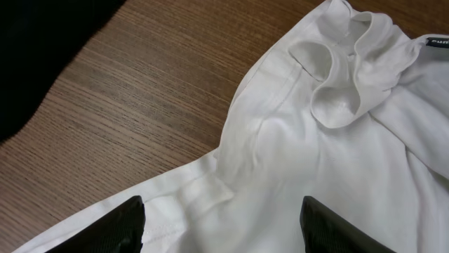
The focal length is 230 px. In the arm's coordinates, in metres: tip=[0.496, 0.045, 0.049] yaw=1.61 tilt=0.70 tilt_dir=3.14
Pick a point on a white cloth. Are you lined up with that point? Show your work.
White cloth: at (335, 133)
Where the gripper would land if lowered vertically: (219, 198)
Error right in the image ≈ 0.078 m
Error up in the image ≈ 0.042 m
Image right, in the arm's axes = (cos(yaw), sin(yaw)) = (cos(1.61), sin(1.61)) = (-0.039, 0.999)
Image up, in the arm's axes = (-sin(yaw), cos(yaw)) = (-0.999, -0.039)
Move = error right × image right + error up × image up = 0.078 × (-0.039, 0.999) + 0.042 × (-0.999, -0.039) = (-0.045, 0.076) m
Target = tip + move = (0.496, 0.045) + (-0.045, 0.076) = (0.451, 0.121) m
Length of the move = √((-0.045)² + 0.076²) = 0.088 m
Lined up (within 0.02 m)? 0.088 ≥ 0.02, so no
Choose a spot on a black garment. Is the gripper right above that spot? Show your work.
Black garment: at (47, 27)
Where the gripper would land if lowered vertically: (219, 198)
Error right in the image ≈ -0.128 m
Error up in the image ≈ 0.117 m
Image right, in the arm's axes = (cos(yaw), sin(yaw)) = (cos(1.61), sin(1.61)) = (-0.039, 0.999)
Image up, in the arm's axes = (-sin(yaw), cos(yaw)) = (-0.999, -0.039)
Move = error right × image right + error up × image up = -0.128 × (-0.039, 0.999) + 0.117 × (-0.999, -0.039) = (-0.112, -0.132) m
Target = tip + move = (0.496, 0.045) + (-0.112, -0.132) = (0.384, -0.087) m
Length of the move = √((-0.112)² + (-0.132)²) = 0.173 m
Lined up (within 0.02 m)? 0.173 ≥ 0.02, so no
